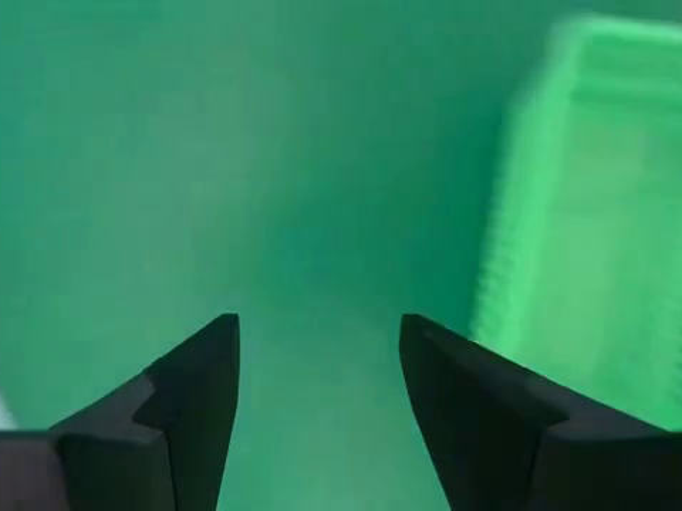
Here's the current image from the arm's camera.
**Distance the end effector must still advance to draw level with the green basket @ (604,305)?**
That'd be 95 millimeters.

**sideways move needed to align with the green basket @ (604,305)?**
Approximately 140 millimeters right.

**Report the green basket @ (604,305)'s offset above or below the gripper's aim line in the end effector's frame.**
Move the gripper 37 millimeters down.

